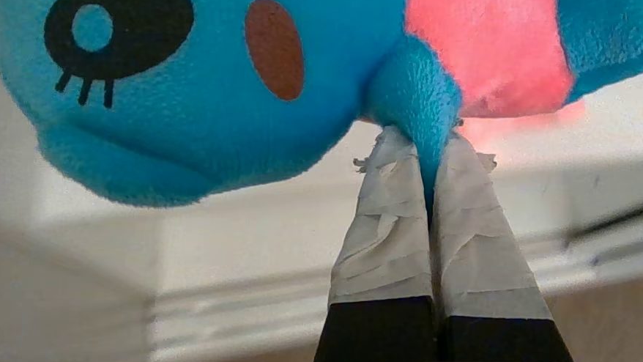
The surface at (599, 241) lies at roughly 80.5 centimeters from the camera.
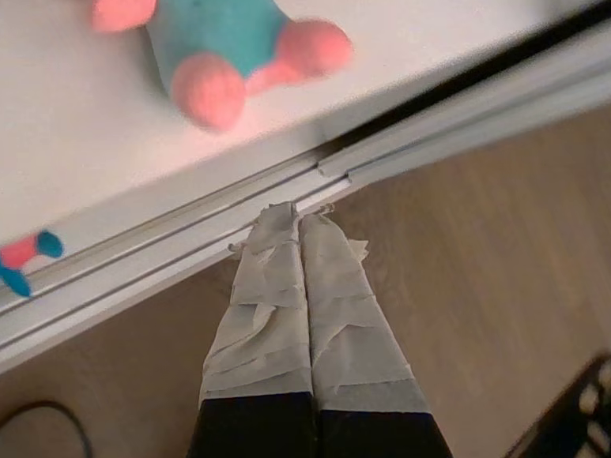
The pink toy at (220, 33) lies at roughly 27.8 centimeters from the camera.
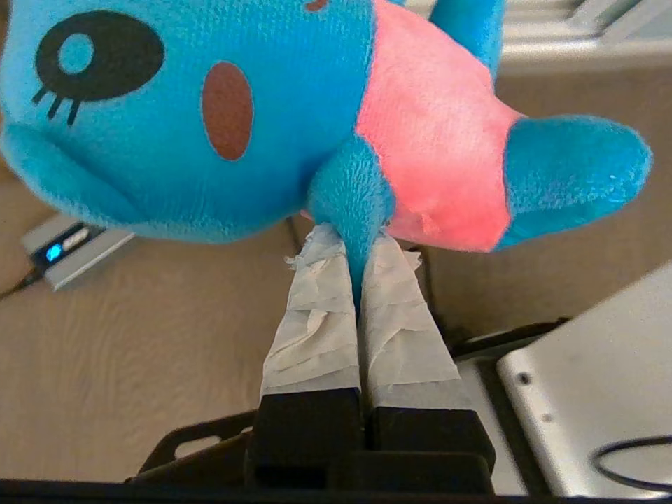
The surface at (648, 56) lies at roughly 95.4 centimeters from the camera.
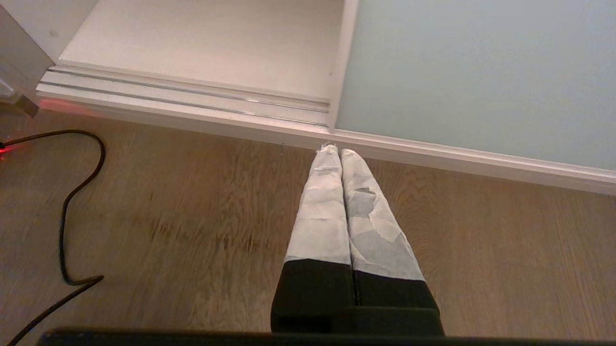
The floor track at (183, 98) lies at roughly 77.4 centimeters from the camera.
